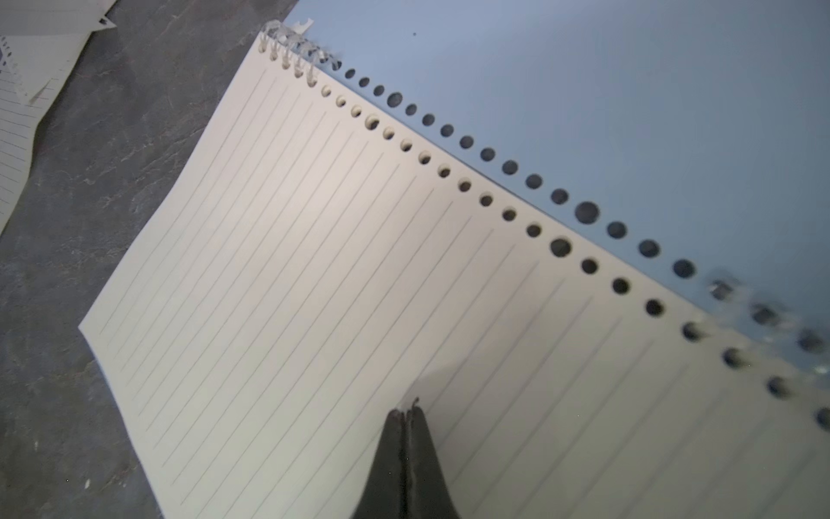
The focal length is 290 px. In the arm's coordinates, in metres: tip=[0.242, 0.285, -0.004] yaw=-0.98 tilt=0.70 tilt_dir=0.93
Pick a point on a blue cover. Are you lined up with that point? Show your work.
Blue cover: pixel (661, 105)
Spot straight below the gripper: (407, 423)
Error right in the picture: about 0.079 m
Error up in the picture: about 0.090 m
Picture right, in the arm's axes = (cos(yaw), sin(yaw)) = (cos(-0.98), sin(-0.98)) = (0.557, -0.830)
Picture up, in the arm's axes = (-sin(yaw), cos(yaw)) = (0.830, 0.557)
Move = error right * picture right + error up * picture up = 0.079 * (0.557, -0.830) + 0.090 * (0.830, 0.557) = (0.119, -0.015) m
Target = tip + move = (0.242, 0.285) + (0.119, -0.015) = (0.361, 0.270) m
Distance to move = sqrt(0.119^2 + (-0.015)^2) = 0.120 m
Lined up (within 0.02 m)? 0.120 >= 0.02, so no
